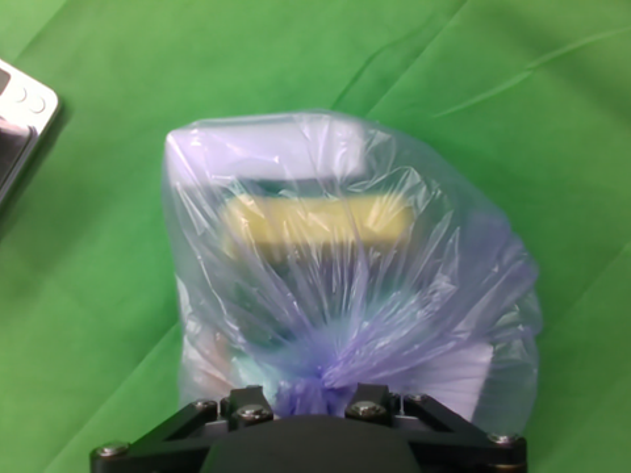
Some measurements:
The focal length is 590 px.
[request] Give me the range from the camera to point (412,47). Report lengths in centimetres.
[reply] I'd say 37.2 centimetres.
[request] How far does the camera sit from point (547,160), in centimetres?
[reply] About 37.7 centimetres.
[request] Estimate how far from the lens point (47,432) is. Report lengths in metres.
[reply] 0.372 metres or so.
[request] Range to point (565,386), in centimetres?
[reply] Looks like 38.4 centimetres.
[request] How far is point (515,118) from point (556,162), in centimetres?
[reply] roughly 3.8 centimetres
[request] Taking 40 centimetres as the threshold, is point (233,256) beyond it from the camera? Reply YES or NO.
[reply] NO
